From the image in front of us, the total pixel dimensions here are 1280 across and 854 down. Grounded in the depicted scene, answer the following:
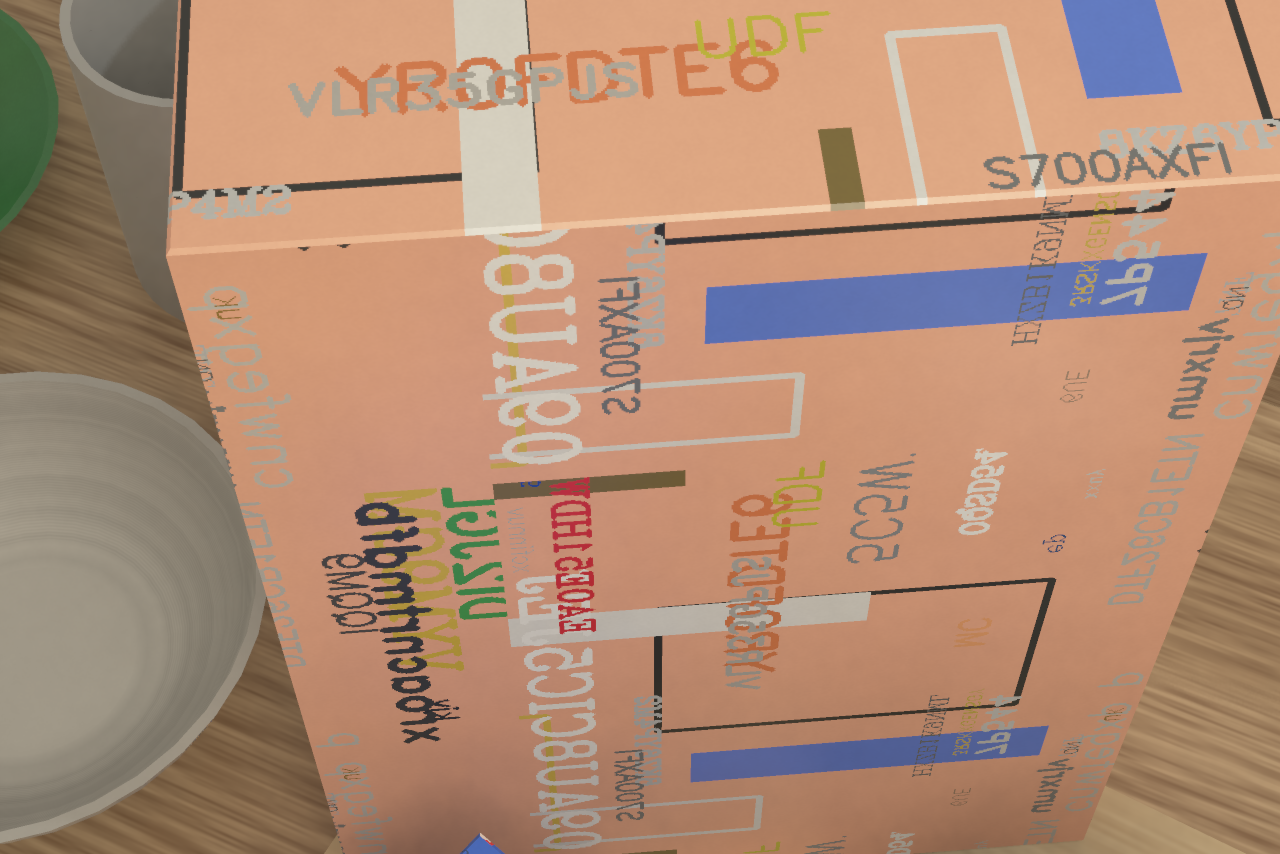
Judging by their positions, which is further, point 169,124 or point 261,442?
point 169,124

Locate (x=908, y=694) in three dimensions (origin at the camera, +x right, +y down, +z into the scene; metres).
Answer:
(0.061, 0.060, 0.496)

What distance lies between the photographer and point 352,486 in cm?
40.5

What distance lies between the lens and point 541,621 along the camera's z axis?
0.454 meters

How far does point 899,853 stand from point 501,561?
0.189 metres

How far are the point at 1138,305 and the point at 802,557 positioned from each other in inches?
3.72

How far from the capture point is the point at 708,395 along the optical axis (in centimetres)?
39.0

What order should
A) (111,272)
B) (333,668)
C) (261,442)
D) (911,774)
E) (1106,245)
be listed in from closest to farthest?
1. (1106,245)
2. (261,442)
3. (333,668)
4. (911,774)
5. (111,272)

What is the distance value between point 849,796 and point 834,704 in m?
0.052

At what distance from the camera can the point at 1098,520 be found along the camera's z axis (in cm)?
43.8

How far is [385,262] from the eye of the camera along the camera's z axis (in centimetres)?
35.2

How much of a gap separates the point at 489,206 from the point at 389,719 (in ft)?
0.559

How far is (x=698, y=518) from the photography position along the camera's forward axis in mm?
425

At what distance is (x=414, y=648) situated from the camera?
459 millimetres

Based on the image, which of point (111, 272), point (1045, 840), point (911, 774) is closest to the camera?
point (911, 774)

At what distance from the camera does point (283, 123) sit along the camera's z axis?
36.0 centimetres

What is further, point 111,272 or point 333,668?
point 111,272

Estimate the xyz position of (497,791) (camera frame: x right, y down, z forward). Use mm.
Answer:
(-34, 86, 520)

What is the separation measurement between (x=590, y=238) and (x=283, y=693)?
0.943 feet

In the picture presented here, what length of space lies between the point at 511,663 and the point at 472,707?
0.021 metres

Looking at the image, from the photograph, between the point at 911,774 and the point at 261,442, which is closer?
the point at 261,442

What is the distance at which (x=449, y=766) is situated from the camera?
19.95 inches

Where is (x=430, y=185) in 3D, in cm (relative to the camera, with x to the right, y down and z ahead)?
(-3.4, -3.9, 35.3)
